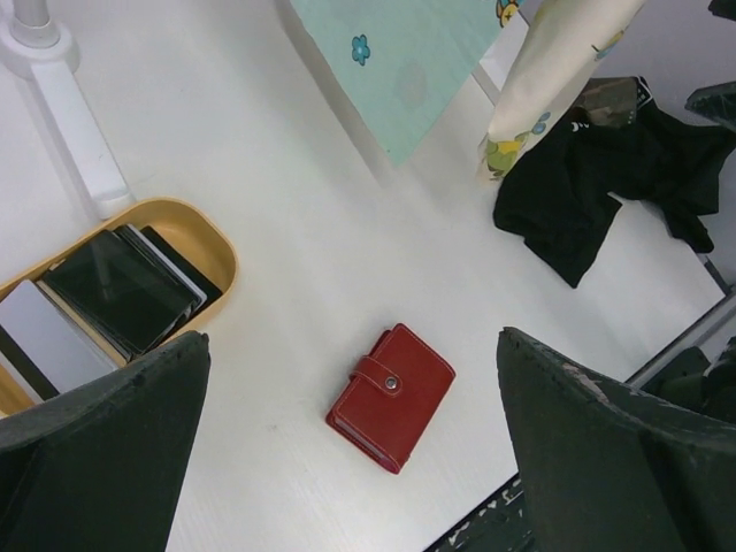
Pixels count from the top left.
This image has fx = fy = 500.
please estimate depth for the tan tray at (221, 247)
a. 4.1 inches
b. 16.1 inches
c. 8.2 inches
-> b
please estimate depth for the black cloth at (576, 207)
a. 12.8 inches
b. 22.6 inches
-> b
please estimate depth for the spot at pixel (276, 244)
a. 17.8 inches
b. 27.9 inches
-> a
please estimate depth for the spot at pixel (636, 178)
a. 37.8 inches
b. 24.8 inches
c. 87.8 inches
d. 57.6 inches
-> b
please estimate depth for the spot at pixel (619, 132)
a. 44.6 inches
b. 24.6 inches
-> b
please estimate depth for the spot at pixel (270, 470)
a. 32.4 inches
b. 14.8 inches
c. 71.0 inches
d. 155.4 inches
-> b
